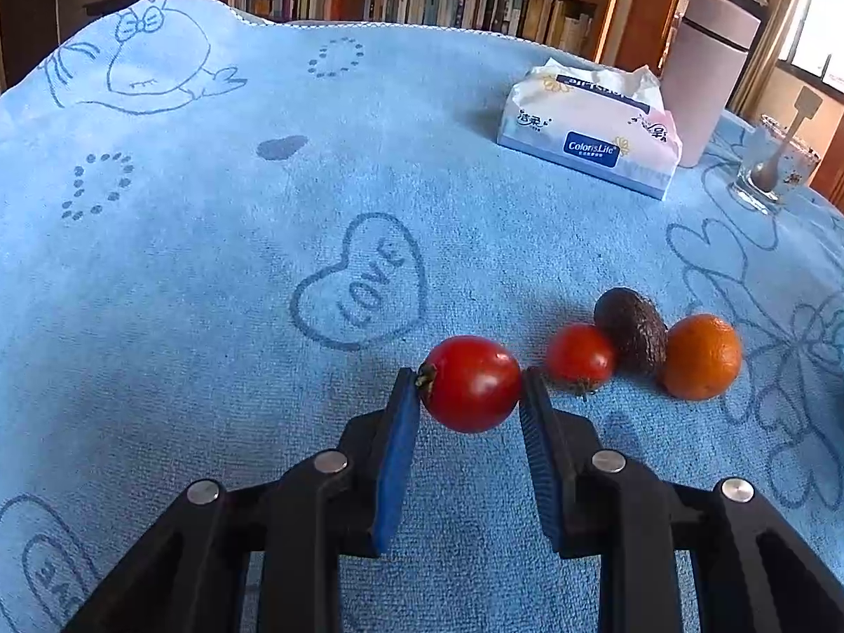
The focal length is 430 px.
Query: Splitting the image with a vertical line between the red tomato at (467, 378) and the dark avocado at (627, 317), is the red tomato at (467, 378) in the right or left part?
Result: left
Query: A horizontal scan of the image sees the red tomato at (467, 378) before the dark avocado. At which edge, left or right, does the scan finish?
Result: right
